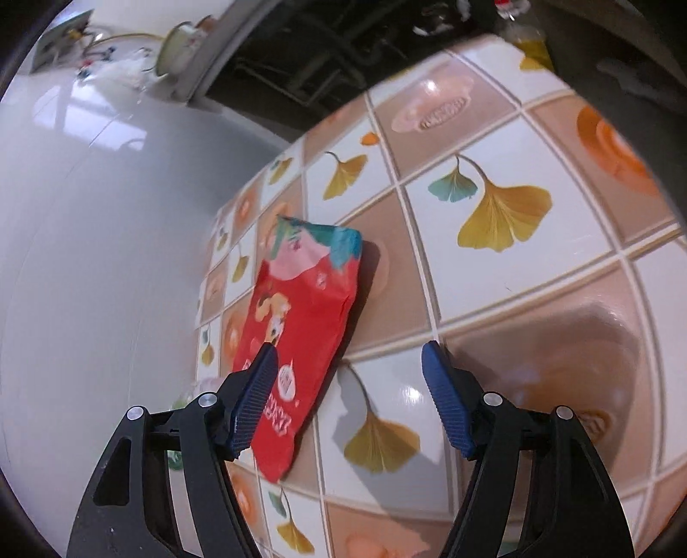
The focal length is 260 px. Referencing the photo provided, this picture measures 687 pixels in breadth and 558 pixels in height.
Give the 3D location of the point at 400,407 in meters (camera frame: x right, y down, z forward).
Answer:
(0.025, 0.063, 0.123)

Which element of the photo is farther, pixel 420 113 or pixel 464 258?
pixel 420 113

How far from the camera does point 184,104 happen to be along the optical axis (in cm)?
59.7

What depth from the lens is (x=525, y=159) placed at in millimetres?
103

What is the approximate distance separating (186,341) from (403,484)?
0.470m

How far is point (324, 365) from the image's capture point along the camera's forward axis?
15.9 centimetres

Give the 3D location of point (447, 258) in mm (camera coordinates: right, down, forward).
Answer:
(48, -12, 127)

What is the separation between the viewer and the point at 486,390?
96 mm

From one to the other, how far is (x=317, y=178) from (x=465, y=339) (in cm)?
19.6

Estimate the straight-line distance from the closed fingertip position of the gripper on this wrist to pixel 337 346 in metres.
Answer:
0.030

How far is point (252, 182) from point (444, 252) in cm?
36.3

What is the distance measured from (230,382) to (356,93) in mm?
1374

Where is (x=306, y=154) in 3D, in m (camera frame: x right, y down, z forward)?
(-0.050, -0.142, 0.266)

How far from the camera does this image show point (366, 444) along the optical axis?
130mm

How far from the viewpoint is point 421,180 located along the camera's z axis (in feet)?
0.492

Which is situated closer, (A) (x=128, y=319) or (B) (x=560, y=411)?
(B) (x=560, y=411)

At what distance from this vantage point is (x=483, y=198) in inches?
4.65

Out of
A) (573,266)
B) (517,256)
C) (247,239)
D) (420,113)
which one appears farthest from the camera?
(247,239)

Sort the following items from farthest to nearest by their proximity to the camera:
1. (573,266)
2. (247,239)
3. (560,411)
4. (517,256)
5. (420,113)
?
(247,239) → (420,113) → (517,256) → (573,266) → (560,411)

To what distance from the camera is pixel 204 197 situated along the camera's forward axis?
582mm

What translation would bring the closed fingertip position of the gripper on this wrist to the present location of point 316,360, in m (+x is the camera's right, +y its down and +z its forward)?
(-0.024, 0.015, 0.037)

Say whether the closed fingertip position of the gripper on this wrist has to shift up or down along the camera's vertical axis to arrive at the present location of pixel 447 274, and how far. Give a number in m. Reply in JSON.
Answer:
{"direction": "up", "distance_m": 0.040}

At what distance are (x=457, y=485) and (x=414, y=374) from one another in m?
0.062

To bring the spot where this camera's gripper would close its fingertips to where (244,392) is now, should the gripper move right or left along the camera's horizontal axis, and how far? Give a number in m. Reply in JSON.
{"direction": "left", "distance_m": 0.039}

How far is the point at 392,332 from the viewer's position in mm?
139

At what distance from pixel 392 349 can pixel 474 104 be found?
16.2cm
